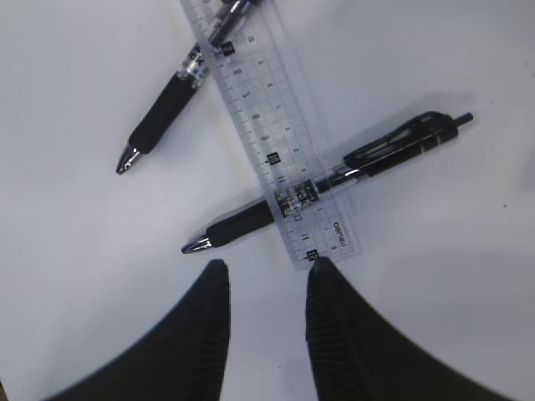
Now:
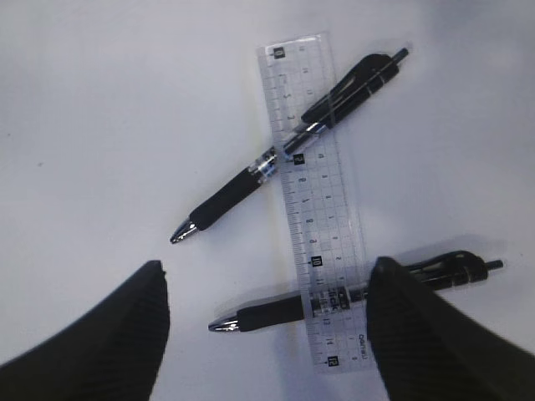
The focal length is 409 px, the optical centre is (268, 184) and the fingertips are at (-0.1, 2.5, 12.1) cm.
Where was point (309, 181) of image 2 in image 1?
[245, 71]
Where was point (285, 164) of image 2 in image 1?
[214, 58]
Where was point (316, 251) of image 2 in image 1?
[270, 148]
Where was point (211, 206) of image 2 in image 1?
[148, 125]
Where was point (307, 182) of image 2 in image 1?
[243, 73]
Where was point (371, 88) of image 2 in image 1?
out of view
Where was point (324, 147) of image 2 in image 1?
[253, 27]
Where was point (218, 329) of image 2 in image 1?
[193, 250]
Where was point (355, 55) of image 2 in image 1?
out of view
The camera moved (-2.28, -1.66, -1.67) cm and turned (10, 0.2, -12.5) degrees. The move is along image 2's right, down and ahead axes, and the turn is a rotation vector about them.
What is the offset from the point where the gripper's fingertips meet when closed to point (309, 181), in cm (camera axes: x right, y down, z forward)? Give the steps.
Match in image 1: (245, 71)
Lens distortion: small
Without the rotation = (245, 71) rotated by (-10, -0.2, 12.5) degrees = (261, 142)
Shift in x = 261 - 309 = -48 px
Pixels from centre = 261 - 268 = -7 px
Depth = (focal length * move right - pixels from centre * move ahead) / shift = (409 * (-2.28) - (-7) * (-1.67)) / (-48) = (-932.52 - 11.69) / (-48) = -944.21 / (-48) = 19.7 cm
Right of the camera = (x - centre x) * depth / focal length = (309 - 268) * 19.7 / 409 = 2.0 cm
Down from the camera = (y - centre y) * depth / focal length = (181 - 184) * 19.7 / 409 = -0.1 cm
Offset = (right, down, depth) - fingertips = (2.0, -0.1, 19.7) - (-0.1, 2.5, 12.1) = (2.1, -2.6, 7.6) cm
Between the fingers? no
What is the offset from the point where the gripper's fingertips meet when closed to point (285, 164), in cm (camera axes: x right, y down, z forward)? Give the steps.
Match in image 1: (214, 58)
Lens distortion: small
Without the rotation = (214, 58) rotated by (-10, -0.2, 12.5) degrees = (235, 124)
Shift in x = 235 - 285 = -50 px
Pixels from centre = 235 - 268 = -33 px
Depth = (focal length * move right - pixels from centre * move ahead) / shift = (409 * (-2.28) - (-33) * (-1.67)) / (-50) = (-932.52 - 55.11) / (-50) = -987.63 / (-50) = 19.8 cm
Right of the camera = (x - centre x) * depth / focal length = (285 - 268) * 19.8 / 409 = 0.8 cm
Down from the camera = (y - centre y) * depth / focal length = (164 - 184) * 19.8 / 409 = -1.0 cm
Offset = (right, down, depth) - fingertips = (0.8, -1.0, 19.8) - (-0.1, 2.5, 12.1) = (0.9, -3.5, 7.7) cm
Between the fingers? no
